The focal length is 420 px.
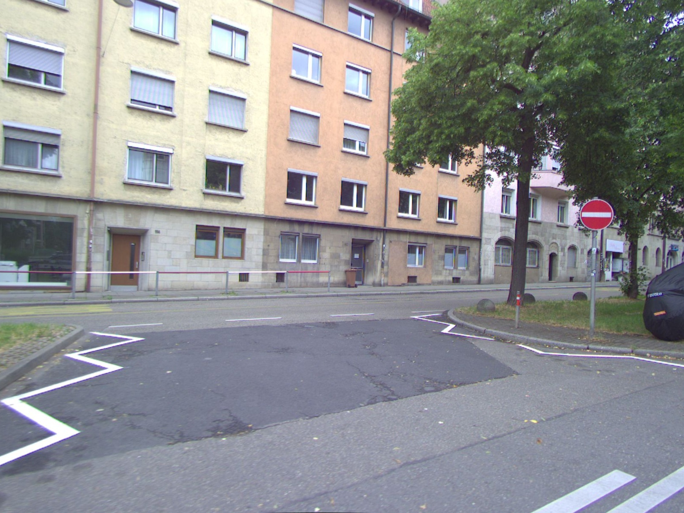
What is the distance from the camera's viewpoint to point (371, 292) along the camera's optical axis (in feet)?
63.2

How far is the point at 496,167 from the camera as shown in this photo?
10642 mm

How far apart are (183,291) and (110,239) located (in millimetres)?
3787

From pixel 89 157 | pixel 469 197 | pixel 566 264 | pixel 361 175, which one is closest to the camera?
pixel 89 157

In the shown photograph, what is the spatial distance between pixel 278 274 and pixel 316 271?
6.45 ft

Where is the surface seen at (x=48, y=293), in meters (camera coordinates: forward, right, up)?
(13.80, -9.97, -1.21)

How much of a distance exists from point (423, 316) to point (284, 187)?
36.2 feet

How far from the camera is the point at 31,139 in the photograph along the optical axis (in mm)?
14448

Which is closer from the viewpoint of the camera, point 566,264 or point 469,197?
point 469,197

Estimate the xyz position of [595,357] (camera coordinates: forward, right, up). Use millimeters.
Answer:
(7038, 4106, -1576)

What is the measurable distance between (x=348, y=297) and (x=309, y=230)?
5467 mm

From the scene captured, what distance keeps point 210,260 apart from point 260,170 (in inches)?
182

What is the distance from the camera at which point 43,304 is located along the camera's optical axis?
12.2m

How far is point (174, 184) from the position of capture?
17.1 meters

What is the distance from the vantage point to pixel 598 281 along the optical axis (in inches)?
1262

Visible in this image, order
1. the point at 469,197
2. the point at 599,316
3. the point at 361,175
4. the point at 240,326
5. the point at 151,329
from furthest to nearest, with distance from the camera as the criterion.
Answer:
1. the point at 469,197
2. the point at 361,175
3. the point at 599,316
4. the point at 240,326
5. the point at 151,329

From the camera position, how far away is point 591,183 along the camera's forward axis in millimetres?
11430

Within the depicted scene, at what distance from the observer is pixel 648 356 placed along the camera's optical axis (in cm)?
714

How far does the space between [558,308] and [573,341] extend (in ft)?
12.6

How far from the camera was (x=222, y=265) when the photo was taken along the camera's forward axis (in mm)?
18268

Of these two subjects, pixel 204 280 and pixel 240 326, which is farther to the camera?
pixel 204 280

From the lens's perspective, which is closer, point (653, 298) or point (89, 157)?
point (653, 298)

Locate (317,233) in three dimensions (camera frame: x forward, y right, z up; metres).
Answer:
(21.07, -1.25, 1.10)
